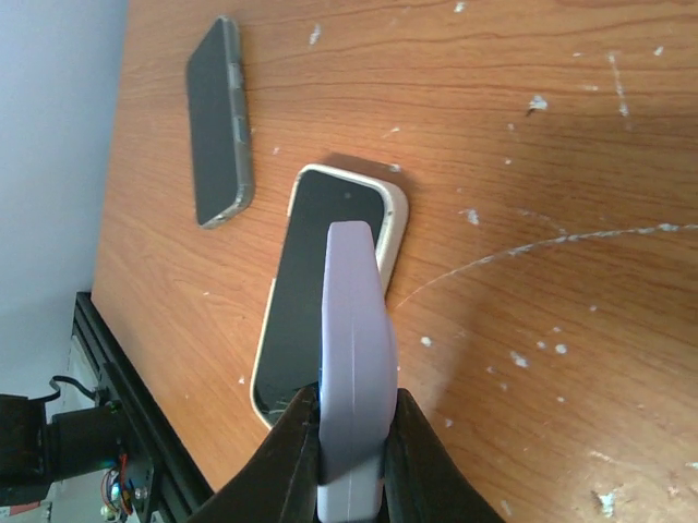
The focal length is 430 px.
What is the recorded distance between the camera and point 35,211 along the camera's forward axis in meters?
0.599

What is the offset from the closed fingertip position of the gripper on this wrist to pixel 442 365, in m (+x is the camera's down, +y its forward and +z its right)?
(0.011, 0.079, 0.037)

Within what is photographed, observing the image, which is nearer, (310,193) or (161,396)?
(310,193)

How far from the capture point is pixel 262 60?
289mm

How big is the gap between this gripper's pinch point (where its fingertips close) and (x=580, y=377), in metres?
0.084

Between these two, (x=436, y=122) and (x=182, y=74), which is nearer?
(x=436, y=122)

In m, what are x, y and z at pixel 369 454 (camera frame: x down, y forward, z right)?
(0.033, 0.073, 0.004)

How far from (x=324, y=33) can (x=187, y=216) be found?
0.203 metres

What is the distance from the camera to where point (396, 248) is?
188 millimetres

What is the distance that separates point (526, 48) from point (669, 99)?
53mm

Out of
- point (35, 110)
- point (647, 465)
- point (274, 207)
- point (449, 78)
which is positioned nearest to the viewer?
point (647, 465)

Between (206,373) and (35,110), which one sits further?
(35,110)

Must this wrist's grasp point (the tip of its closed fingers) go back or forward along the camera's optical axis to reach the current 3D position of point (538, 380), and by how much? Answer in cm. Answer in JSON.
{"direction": "forward", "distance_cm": 5.1}

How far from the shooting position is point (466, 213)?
0.557ft

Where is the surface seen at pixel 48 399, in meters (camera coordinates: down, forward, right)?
(0.140, 0.421, -0.299)

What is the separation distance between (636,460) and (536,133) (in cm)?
10.9

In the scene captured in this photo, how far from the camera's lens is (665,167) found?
12.2cm

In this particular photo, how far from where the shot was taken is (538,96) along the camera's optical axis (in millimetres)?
151

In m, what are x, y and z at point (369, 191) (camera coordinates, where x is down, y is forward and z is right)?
(-0.031, 0.191, 0.009)

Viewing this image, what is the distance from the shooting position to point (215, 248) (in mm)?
328

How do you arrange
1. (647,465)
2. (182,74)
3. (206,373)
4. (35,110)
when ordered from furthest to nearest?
(35,110) > (182,74) > (206,373) > (647,465)

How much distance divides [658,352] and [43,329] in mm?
775

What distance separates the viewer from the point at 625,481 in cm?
12.6

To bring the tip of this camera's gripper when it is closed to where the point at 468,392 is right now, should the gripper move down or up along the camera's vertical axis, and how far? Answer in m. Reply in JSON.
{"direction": "down", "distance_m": 0.019}

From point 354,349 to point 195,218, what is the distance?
1.046ft

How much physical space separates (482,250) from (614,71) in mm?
72

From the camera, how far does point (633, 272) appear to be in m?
0.127
